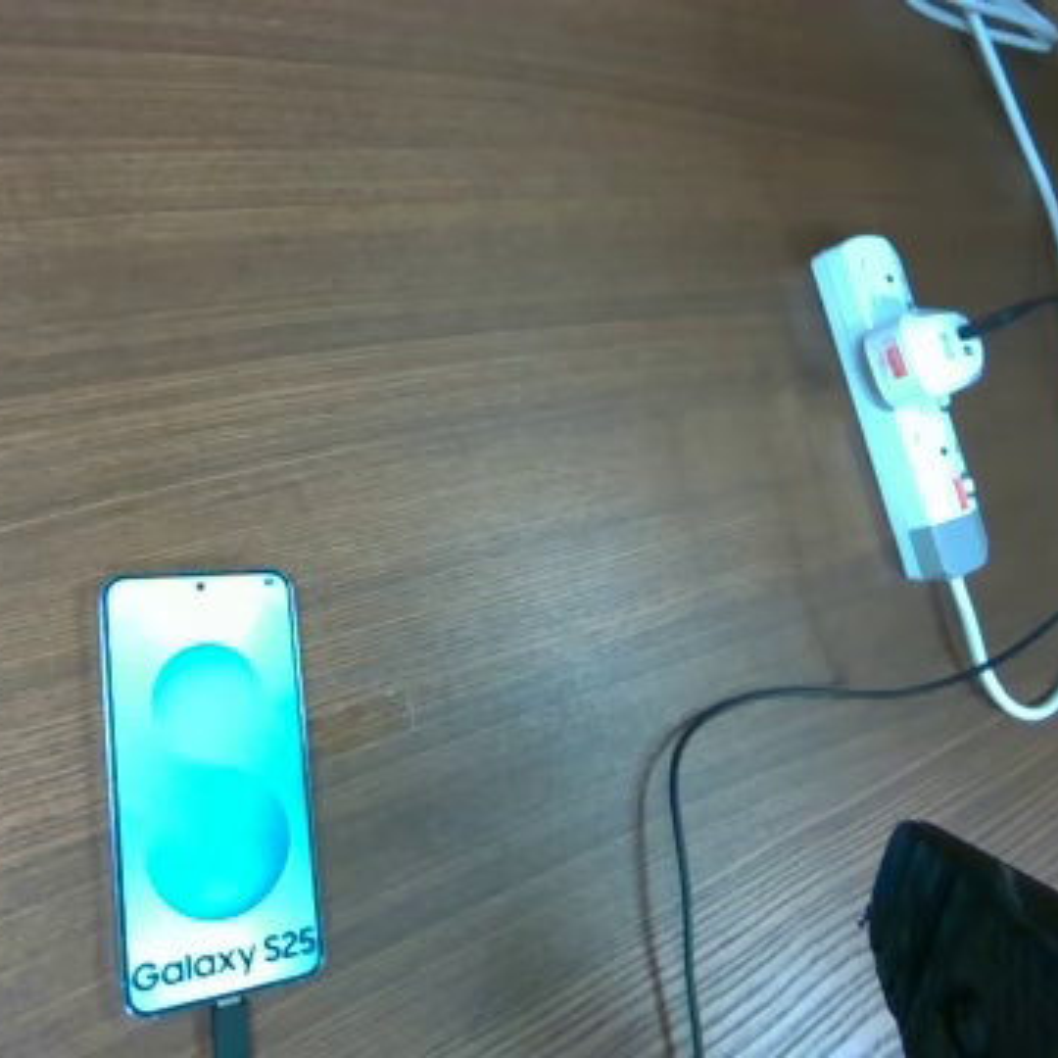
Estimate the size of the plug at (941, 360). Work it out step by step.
True size: about 6.2 cm
Edges: (868, 360), (983, 360)
Size in the image = 983 - 868 = 115 px
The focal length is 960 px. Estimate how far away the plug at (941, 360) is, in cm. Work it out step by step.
Depth = focal length * true size / size in the image = 960 * 6.2 / 115 = 51.8 cm
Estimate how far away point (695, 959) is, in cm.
42.4
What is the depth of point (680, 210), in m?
0.52
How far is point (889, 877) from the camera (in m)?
0.09
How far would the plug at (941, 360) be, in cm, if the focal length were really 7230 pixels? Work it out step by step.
Depth = focal length * true size / size in the image = 7230 * 6.2 / 115 = 389.8 cm
